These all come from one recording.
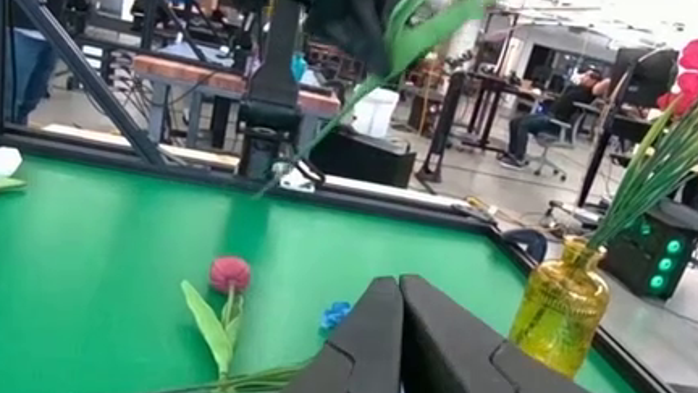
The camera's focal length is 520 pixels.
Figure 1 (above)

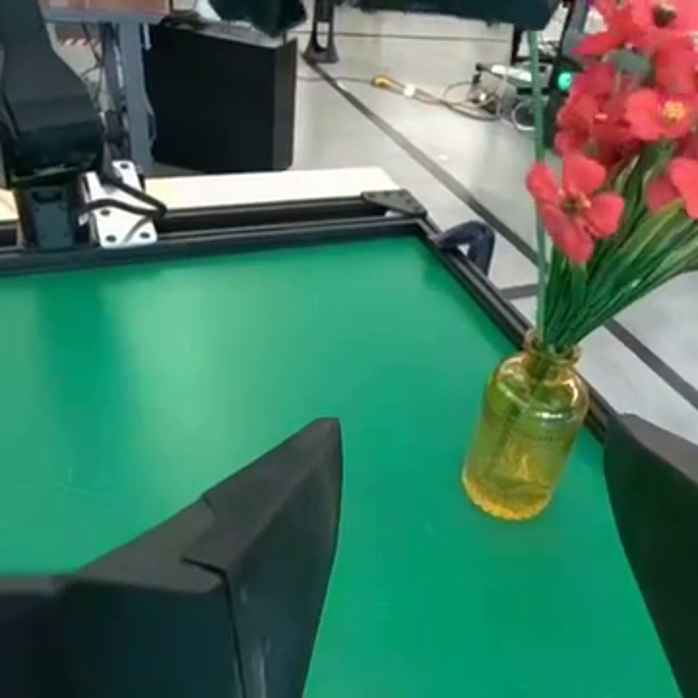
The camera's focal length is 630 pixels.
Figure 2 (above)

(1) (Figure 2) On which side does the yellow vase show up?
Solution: right
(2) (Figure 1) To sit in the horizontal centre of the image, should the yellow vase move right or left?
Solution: left
